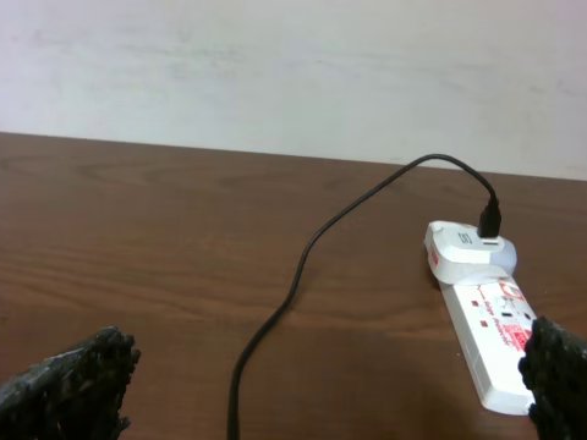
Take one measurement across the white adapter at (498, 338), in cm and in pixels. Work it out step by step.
Real span ≈ 15.6 cm
Edges: (461, 224), (524, 414)
Span in the image = √((524 − 461)² + (414 − 224)²) = 200 px
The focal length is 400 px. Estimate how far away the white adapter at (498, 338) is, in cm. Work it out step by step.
Distance = focal length × real span / span in the image = 400 × 15.6 / 200 = 31.2 cm
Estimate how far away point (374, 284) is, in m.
0.37
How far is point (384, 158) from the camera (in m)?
0.61
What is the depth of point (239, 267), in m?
0.38
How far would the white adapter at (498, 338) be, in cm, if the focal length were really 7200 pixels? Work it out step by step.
Distance = focal length × real span / span in the image = 7200 × 15.6 / 200 = 561.6 cm
